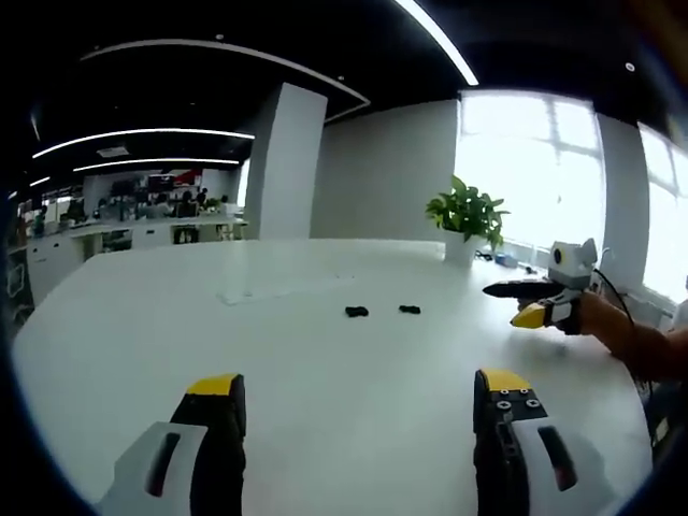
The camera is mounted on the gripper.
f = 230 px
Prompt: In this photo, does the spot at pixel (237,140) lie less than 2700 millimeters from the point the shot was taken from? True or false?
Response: False.

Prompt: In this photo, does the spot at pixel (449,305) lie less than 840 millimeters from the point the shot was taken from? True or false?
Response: True.

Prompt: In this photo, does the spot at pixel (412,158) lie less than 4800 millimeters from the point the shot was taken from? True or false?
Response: True.

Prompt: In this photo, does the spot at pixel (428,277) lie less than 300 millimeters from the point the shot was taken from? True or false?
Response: False.

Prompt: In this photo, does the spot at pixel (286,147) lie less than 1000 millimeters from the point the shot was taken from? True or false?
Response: False.

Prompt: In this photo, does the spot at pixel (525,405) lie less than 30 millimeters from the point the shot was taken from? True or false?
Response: False.

